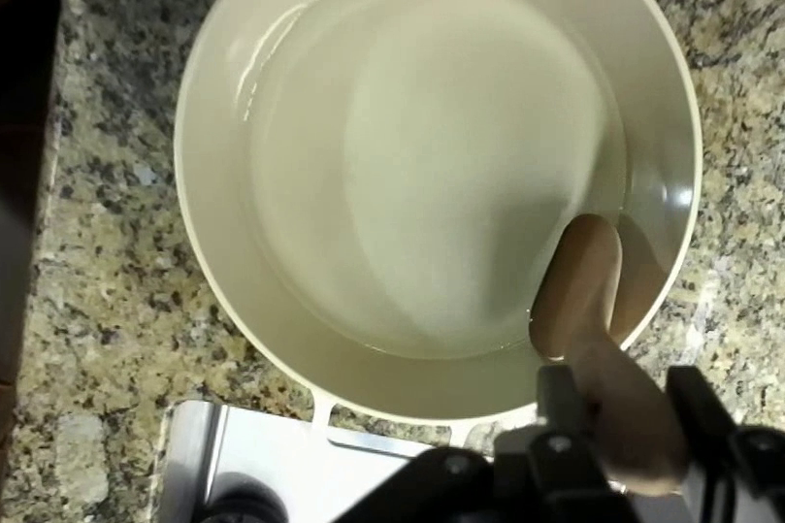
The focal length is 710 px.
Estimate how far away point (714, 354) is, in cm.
49.7
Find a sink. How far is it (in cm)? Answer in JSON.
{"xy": [310, 474], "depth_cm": 63.7}
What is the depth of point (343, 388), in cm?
36.3
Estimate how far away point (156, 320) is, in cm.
43.7
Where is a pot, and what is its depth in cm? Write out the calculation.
Pixel: (194, 218)
Edges: (182, 216), (696, 216)
Apparent span = 696 - 182 = 514 px
Actual span: about 24.3 cm
Distance from the camera = focal length * actual span / apparent span = 710 * 24.3 / 514 = 33.6 cm
